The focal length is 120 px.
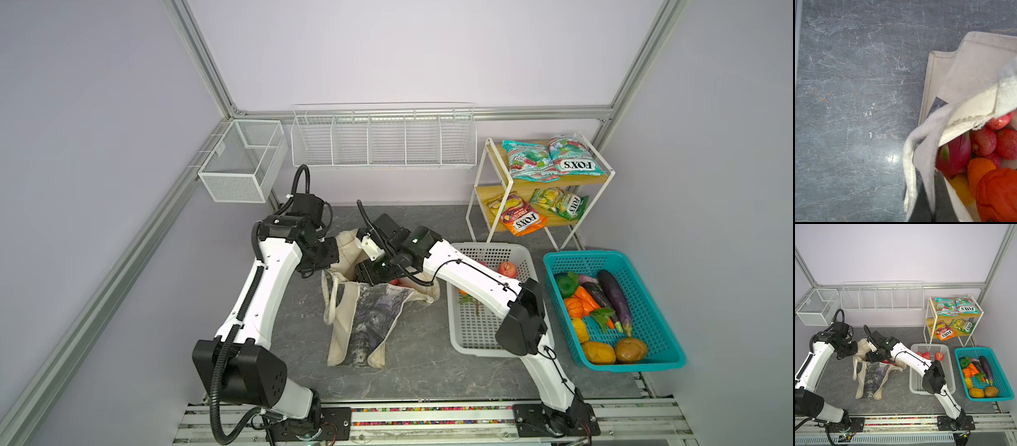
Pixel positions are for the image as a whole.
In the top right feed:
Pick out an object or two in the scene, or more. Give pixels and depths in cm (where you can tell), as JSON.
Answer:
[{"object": "yellow fruit", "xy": [961, 189]}, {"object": "dragon fruit", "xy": [956, 153], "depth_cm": 21.3}]

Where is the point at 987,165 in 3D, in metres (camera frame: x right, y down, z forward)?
(0.147, 0.092, 0.203)

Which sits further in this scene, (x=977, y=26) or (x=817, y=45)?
(x=817, y=45)

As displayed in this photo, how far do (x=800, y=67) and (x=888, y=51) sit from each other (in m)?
0.190

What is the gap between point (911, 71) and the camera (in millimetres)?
291

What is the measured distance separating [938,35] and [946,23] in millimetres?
32

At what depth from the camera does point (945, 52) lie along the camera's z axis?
277 millimetres

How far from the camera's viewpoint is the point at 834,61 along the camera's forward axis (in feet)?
1.009

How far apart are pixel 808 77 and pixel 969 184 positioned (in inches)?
15.48

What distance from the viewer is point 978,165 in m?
0.206

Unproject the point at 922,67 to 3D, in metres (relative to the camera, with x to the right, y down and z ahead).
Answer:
(0.039, -0.095, 0.287)

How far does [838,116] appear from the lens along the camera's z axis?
320 millimetres

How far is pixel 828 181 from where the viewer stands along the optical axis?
13.41 inches

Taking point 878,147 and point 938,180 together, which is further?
point 878,147

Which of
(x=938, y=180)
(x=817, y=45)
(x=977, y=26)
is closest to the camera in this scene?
(x=938, y=180)

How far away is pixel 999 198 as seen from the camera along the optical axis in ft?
0.377

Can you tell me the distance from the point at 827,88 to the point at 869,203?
0.277 metres

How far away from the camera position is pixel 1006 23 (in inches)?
10.04
